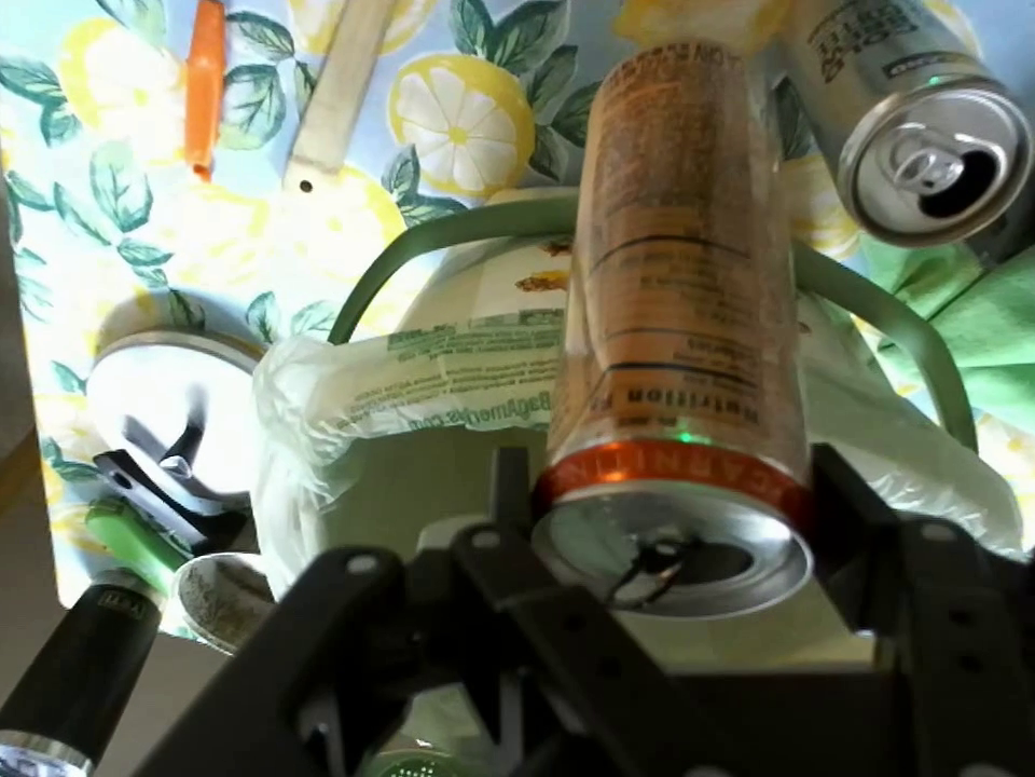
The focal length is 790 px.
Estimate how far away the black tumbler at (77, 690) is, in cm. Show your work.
Actual size ~ 8.2 cm
Opposite edges: (34, 661), (119, 718)
Size in pixels = sqrt((119 - 34)**2 + (718 - 661)**2) = 102 px
Depth = focal length * actual size / size in pixels = 790 * 8.2 / 102 = 63.5 cm
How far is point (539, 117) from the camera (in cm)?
40.2
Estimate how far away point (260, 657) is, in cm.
9.6
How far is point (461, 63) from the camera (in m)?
0.390
